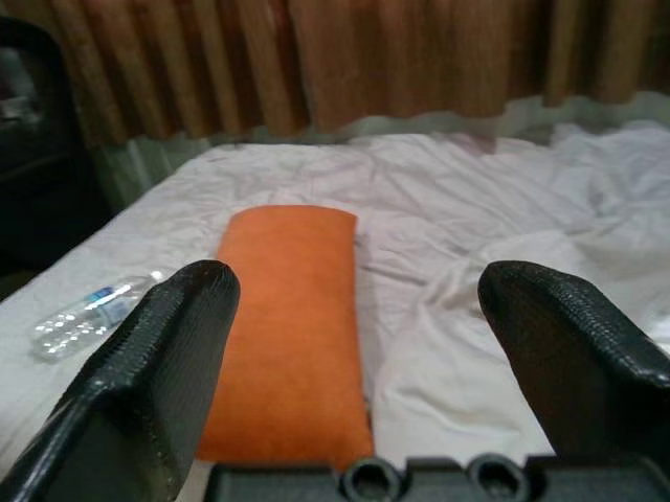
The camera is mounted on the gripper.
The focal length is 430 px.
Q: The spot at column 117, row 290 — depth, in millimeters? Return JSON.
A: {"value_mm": 694}
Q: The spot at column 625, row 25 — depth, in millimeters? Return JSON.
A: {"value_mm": 855}
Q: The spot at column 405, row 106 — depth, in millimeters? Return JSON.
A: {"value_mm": 1083}
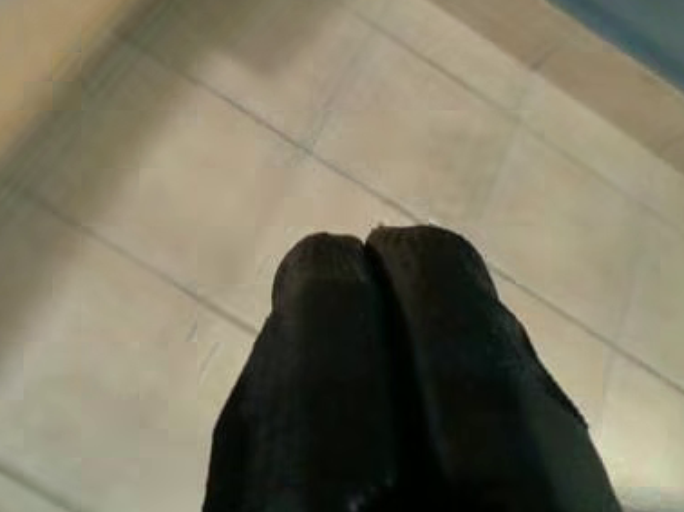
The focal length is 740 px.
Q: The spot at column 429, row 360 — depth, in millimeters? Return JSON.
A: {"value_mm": 66}
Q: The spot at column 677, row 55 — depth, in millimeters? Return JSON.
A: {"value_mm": 785}
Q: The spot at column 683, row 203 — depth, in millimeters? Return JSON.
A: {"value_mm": 866}
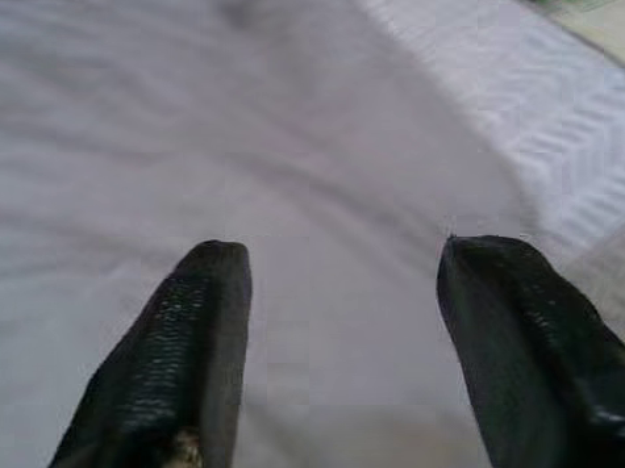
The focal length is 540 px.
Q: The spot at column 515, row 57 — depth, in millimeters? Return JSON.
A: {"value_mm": 500}
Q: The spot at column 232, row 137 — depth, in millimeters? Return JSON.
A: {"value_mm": 473}
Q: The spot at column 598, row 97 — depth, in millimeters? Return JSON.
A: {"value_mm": 441}
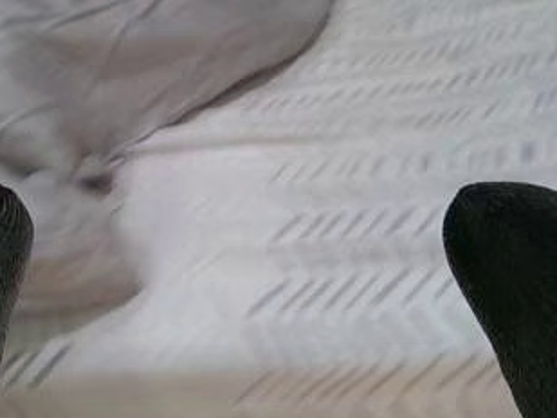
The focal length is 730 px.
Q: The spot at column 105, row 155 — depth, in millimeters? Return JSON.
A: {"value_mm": 617}
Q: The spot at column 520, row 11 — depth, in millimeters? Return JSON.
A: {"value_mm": 794}
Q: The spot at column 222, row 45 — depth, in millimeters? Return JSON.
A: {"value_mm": 707}
